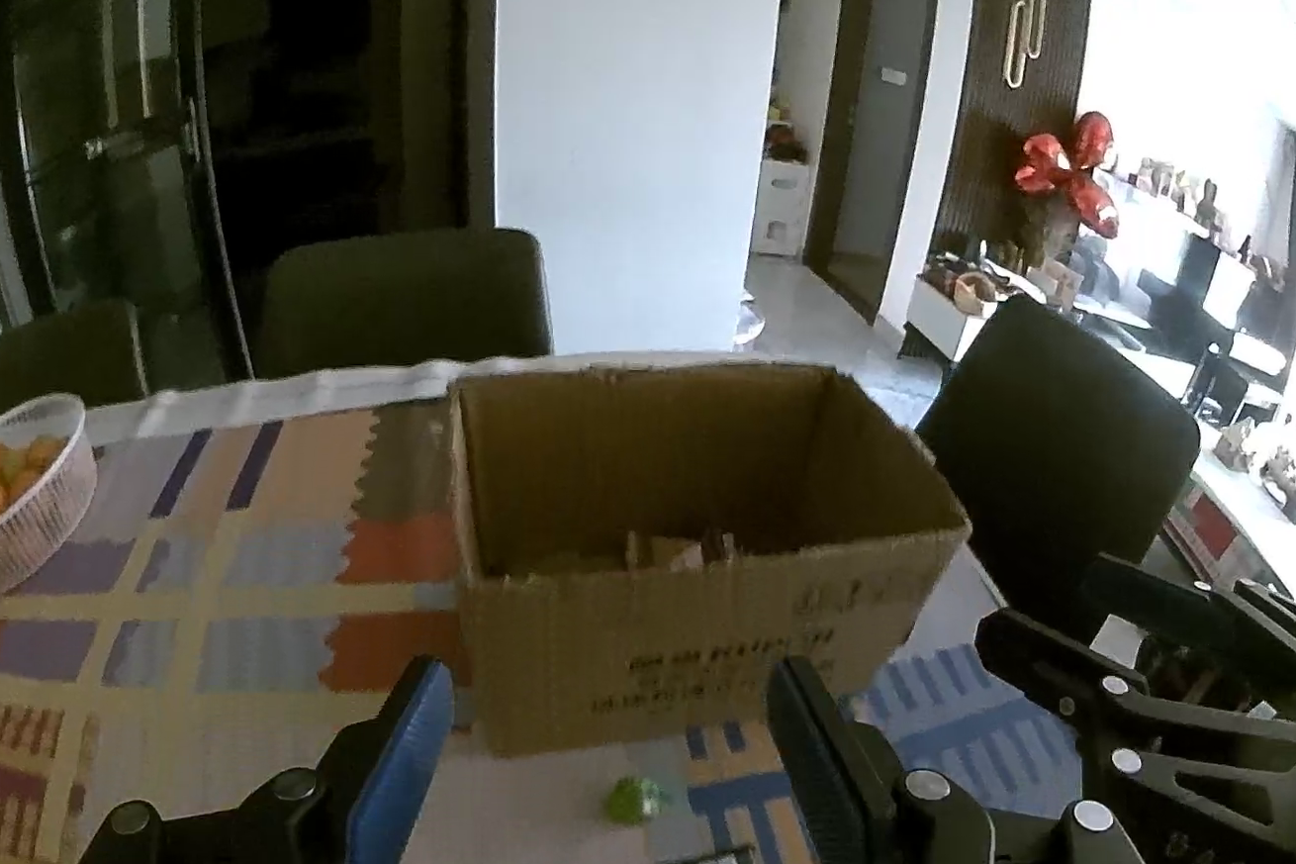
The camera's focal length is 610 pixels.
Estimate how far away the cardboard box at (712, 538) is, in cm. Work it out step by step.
True size ≈ 18.6 cm
Edge pixels: (700, 366), (726, 718)
Size in the image = sqrt((726 - 700)^2 + (718 - 366)^2) = 353 px
Depth = focal length * true size / size in the image = 610 * 18.6 / 353 = 32.1 cm
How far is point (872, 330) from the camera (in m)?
2.564
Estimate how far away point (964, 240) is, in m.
1.957
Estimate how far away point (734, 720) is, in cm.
31.3
